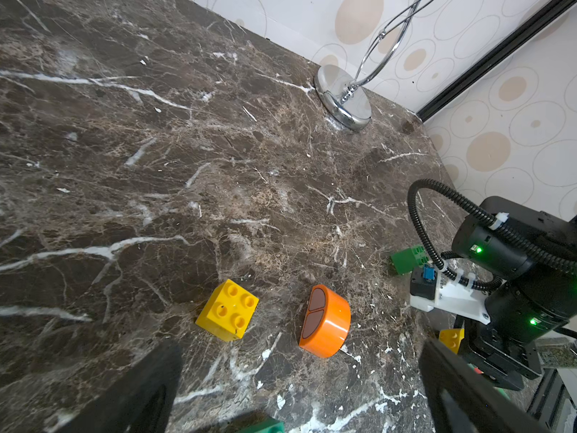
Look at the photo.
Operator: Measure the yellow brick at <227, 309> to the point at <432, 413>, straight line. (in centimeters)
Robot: Roughly 14.0 cm in a straight line.
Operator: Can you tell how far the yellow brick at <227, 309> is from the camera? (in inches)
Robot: It's roughly 7.3 in from the lens.
